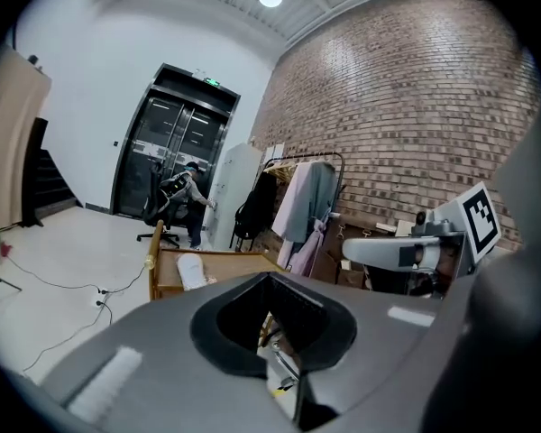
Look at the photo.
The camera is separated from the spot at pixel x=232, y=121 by 2.60 metres.
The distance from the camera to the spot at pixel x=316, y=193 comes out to 0.89 metres.
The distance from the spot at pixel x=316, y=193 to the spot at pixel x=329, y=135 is 0.80 metres.
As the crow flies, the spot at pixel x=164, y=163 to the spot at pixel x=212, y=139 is 1.17 metres.
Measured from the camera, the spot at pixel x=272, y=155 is 1.98 metres away.
